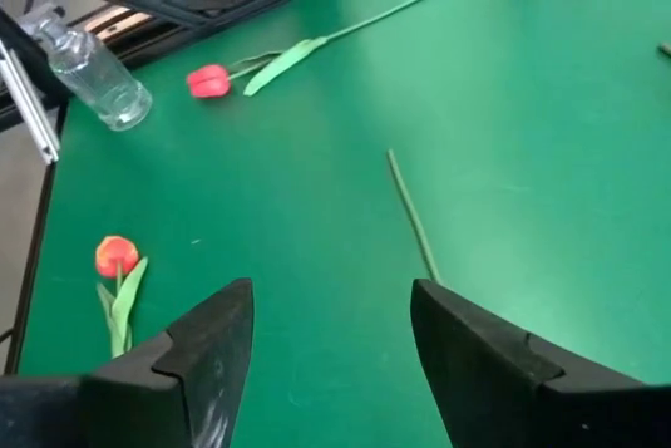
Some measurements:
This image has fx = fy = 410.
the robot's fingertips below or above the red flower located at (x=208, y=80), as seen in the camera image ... below
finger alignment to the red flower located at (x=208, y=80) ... left: 0.104 m and up: 0.052 m
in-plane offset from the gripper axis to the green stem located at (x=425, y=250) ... right: 0.083 m and down: 0.062 m
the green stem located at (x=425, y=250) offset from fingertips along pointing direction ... 0.174 m
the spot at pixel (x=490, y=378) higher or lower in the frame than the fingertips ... lower
